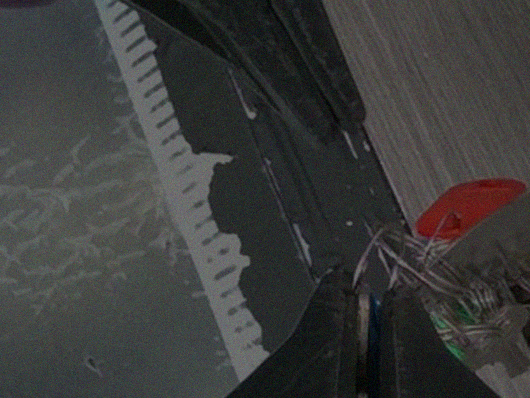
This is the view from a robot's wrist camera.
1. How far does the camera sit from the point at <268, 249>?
16.9 inches
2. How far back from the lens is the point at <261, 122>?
17.2 inches
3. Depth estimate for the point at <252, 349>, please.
17.0 inches
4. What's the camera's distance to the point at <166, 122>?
18.5 inches
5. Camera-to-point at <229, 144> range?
17.6 inches
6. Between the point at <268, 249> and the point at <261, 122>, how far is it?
2.8 inches
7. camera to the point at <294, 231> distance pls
16.7 inches
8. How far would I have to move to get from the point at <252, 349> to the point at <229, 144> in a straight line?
4.6 inches
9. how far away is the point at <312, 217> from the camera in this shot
16.4 inches
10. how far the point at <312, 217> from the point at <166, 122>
4.5 inches
